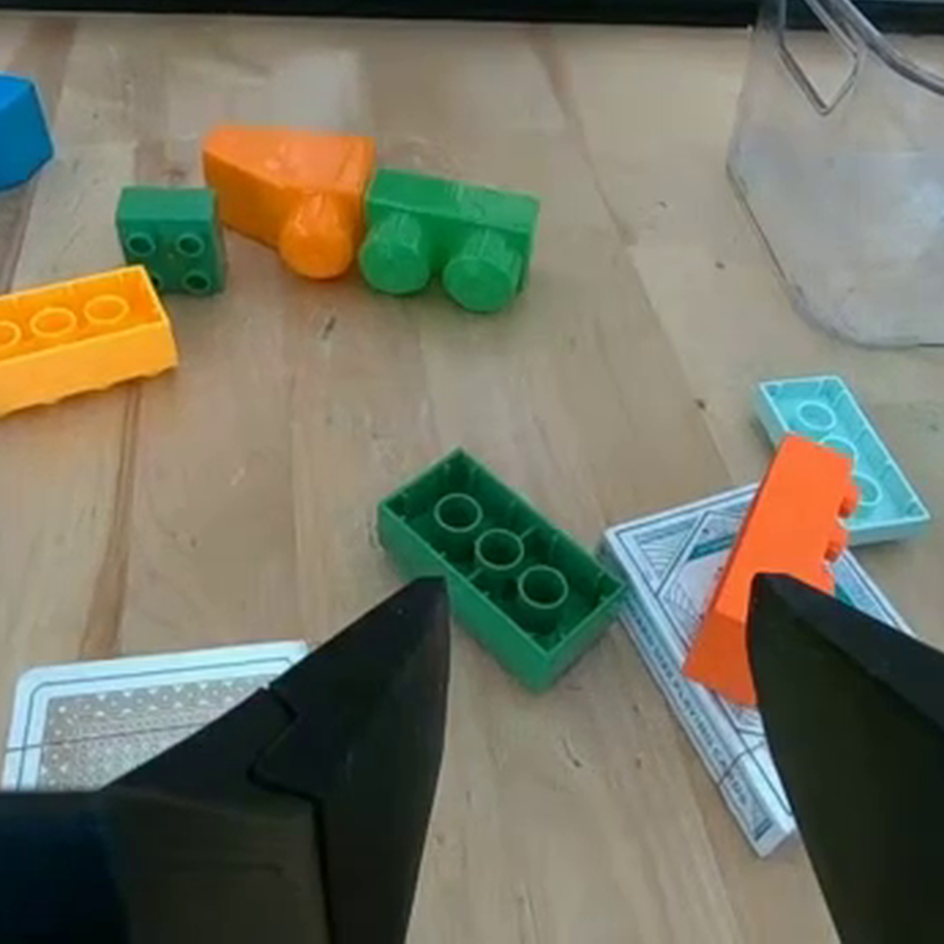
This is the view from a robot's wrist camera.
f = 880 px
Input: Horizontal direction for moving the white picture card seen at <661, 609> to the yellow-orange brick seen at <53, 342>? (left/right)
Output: Left.
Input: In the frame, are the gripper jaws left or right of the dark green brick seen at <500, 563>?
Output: Right.
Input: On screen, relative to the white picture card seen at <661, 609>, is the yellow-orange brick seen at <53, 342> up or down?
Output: Up.
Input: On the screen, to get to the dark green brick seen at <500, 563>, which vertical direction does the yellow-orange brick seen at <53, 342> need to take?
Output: Down.
